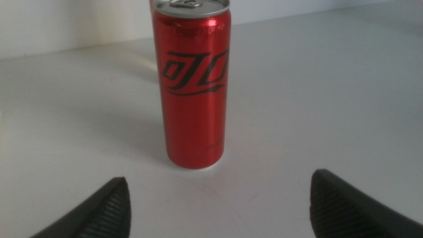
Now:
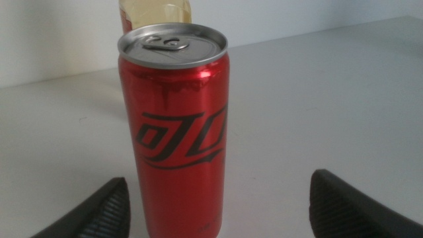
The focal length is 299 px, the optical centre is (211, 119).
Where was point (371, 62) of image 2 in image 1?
[369, 40]
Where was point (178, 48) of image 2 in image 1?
[194, 6]
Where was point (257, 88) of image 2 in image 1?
[262, 59]
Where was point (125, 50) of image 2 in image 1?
[158, 6]
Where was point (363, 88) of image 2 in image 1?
[357, 61]
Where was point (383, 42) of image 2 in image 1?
[385, 23]
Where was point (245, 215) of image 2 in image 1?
[242, 148]
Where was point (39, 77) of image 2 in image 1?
[75, 45]
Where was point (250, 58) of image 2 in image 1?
[259, 34]
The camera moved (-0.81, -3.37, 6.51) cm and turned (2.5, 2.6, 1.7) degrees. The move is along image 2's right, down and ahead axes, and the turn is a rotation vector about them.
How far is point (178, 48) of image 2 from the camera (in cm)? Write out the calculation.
Same point in image 1: (194, 6)
Lens distortion: small
With the camera's turn undone = (194, 6) rotated by (-2.5, -2.6, -1.7) degrees = (178, 21)
Parallax in y = 21 - 48 = -27 px
Pixels from centre = 21 - 119 = -98 px
Depth = (focal length * move down - pixels from centre * move ahead) / parallax = (299 * (-3.37) - (-98) * 6.51) / (-27) = (-1007.63 - (-637.98)) / (-27) = -369.65 / (-27) = 13.7 cm
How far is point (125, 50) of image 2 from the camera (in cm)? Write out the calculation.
Same point in image 1: (158, 6)
Lens distortion: small
With the camera's turn undone = (158, 6) rotated by (-2.5, -2.6, -1.7) degrees = (142, 22)
Parallax in y = 22 - 50 = -28 px
Pixels from centre = 22 - 119 = -97 px
Depth = (focal length * move down - pixels from centre * move ahead) / parallax = (299 * (-3.37) - (-97) * 6.51) / (-28) = (-1007.63 - (-631.47)) / (-28) = -376.16 / (-28) = 13.4 cm
